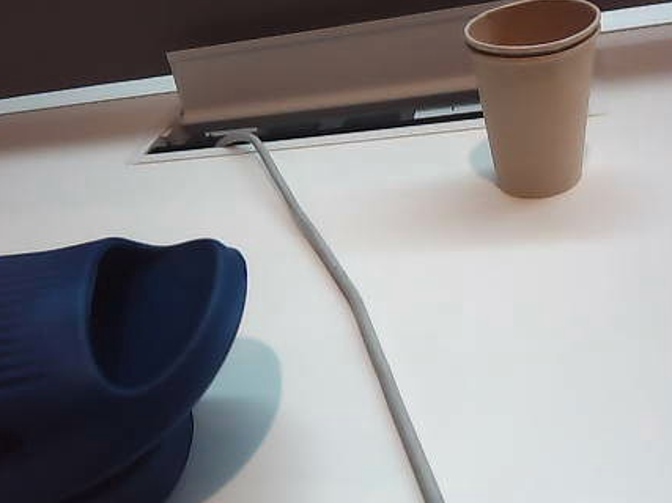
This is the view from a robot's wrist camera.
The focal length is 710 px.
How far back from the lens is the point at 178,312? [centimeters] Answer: Estimated at 30.2 cm.
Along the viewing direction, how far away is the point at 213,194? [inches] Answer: 21.9 in, roughly.
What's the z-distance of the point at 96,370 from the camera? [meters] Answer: I'd estimate 0.265 m.
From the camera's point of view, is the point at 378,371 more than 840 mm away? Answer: No.
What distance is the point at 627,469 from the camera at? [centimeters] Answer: 27.6 cm, roughly.
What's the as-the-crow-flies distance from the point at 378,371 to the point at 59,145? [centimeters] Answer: Around 49.9 cm.
